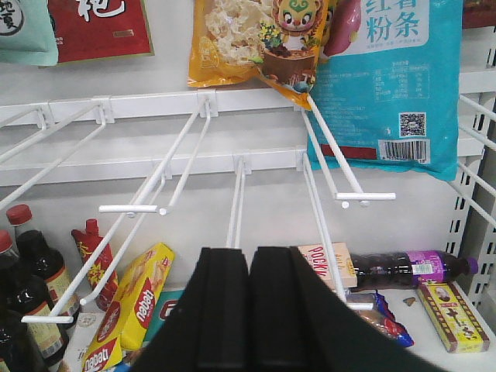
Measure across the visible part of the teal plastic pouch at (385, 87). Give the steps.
Actual size ≈ 15.6 cm
Edge pixels: (316, 85), (457, 90)
Apparent size = sqrt((457 - 316)^2 + (90 - 85)^2) = 141 px
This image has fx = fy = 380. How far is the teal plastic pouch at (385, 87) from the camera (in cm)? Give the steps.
Depth = focal length * actual size / apparent size = 380 * 15.6 / 141 = 42.0 cm
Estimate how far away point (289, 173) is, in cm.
62.1
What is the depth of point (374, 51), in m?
0.424
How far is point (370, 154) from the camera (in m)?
0.488
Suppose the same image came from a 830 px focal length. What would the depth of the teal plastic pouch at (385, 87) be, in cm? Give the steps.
Depth = focal length * actual size / apparent size = 830 * 15.6 / 141 = 91.8 cm
